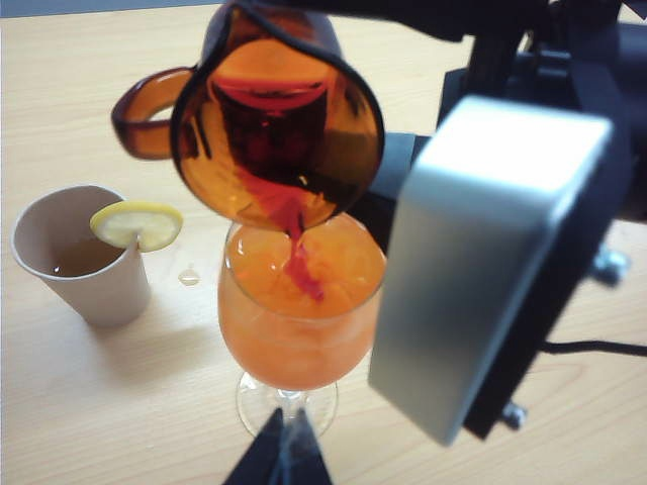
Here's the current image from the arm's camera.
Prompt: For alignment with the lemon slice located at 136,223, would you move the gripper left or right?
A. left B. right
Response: A.

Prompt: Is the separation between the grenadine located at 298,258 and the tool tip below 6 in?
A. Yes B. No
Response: A.

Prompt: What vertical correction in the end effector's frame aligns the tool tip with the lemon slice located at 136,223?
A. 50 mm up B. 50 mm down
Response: B.

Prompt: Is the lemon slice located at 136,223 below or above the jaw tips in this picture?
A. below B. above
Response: B.

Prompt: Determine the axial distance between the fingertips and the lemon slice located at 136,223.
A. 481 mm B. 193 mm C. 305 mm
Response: B.

